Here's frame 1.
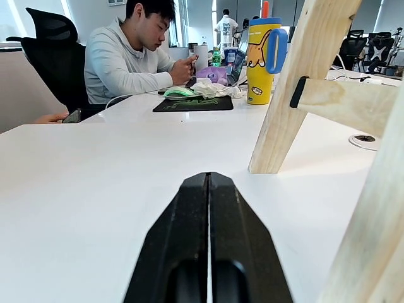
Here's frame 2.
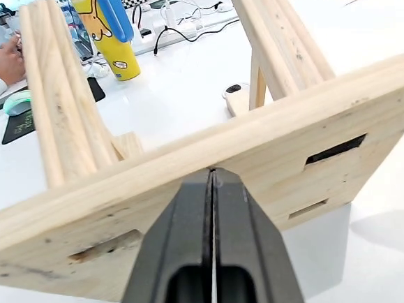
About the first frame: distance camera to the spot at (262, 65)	52.1 cm.
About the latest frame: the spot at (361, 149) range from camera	12.5 cm.
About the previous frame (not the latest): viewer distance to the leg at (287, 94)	17.6 cm.
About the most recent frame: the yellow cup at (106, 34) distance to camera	50.2 cm.
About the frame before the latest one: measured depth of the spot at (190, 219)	6.5 cm.
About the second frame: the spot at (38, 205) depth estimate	10.2 cm.
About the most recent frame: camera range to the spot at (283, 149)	9.9 cm.
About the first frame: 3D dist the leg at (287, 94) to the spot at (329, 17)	5.9 cm.
